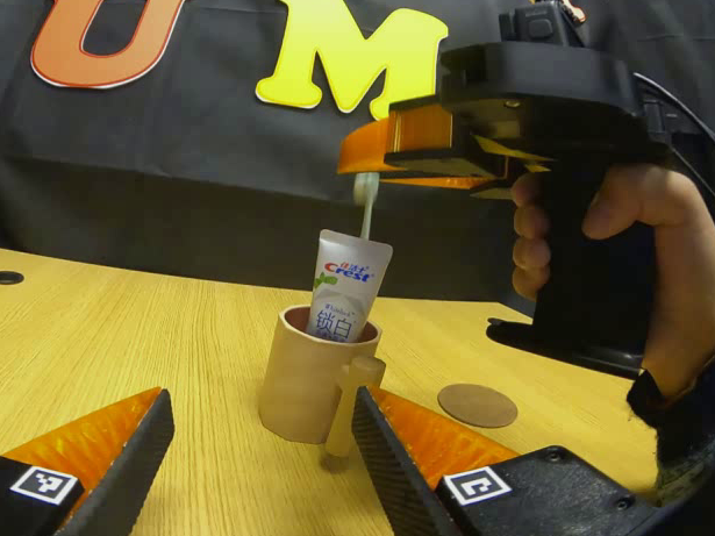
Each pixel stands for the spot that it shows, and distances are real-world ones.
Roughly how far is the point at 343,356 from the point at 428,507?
14.9 cm

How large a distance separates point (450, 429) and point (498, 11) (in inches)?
35.95

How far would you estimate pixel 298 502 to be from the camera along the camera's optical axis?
180 millimetres

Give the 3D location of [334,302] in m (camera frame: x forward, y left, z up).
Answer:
(0.218, 0.013, -0.023)

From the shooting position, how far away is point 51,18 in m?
0.32

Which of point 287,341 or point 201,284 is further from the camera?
point 201,284

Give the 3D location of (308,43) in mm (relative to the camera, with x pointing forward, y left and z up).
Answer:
(515, 59, 424)

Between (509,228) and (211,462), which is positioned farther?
(509,228)

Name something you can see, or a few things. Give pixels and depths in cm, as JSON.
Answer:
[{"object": "coaster", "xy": [477, 405], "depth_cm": 34.1}, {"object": "toothpaste tube", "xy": [348, 286], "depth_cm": 21.3}, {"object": "cup", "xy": [307, 388], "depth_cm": 22.7}]

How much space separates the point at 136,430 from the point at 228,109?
539mm

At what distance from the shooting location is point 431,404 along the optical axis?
334 millimetres

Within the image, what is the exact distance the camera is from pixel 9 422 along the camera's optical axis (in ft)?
0.46

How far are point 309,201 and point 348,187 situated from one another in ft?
0.23

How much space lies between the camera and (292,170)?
55.6cm

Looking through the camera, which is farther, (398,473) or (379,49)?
(379,49)

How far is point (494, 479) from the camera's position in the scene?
77 millimetres

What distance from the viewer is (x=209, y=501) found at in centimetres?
16.0

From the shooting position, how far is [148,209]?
48.6cm
